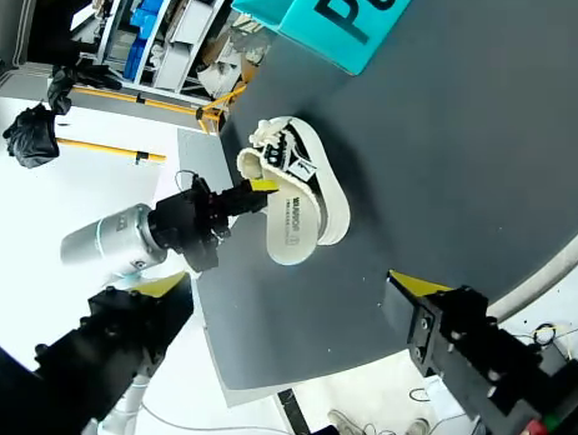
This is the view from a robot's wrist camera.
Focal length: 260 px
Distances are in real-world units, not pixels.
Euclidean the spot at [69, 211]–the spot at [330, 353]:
1.91 metres
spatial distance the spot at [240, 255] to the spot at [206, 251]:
0.27 metres
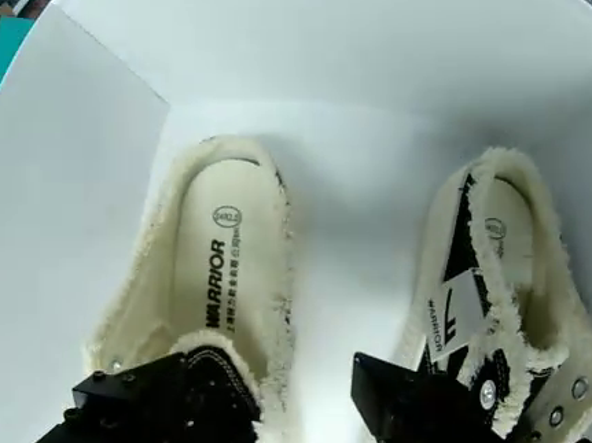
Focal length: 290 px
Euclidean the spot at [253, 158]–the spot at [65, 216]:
0.11 metres
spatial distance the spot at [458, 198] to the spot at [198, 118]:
0.18 metres
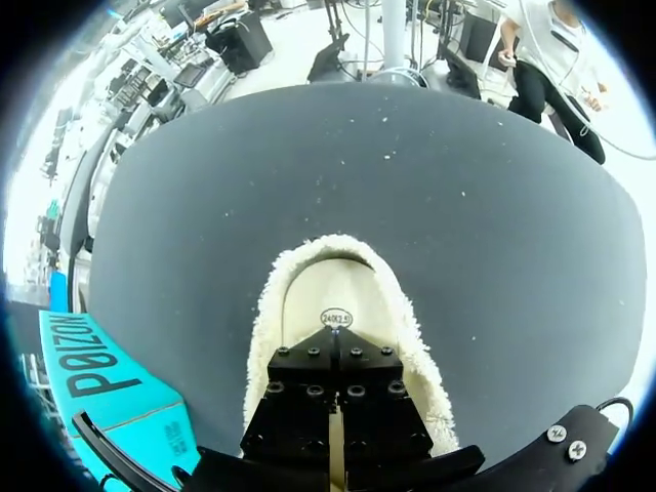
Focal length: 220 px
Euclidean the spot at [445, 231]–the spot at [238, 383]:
0.20 metres
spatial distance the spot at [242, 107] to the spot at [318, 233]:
0.19 metres
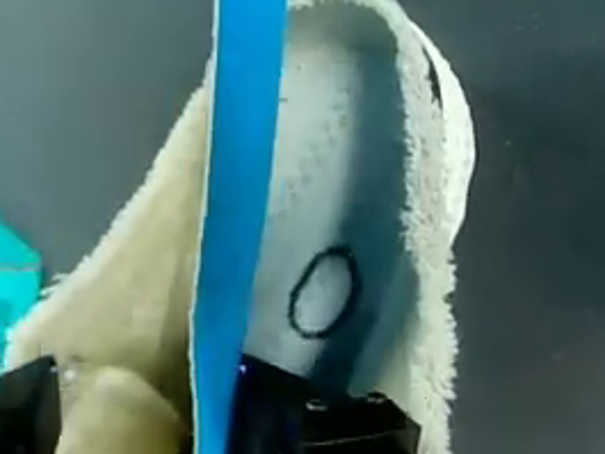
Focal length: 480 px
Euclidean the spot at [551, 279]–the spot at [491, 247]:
0.02 metres
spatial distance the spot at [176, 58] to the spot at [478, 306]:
0.16 metres
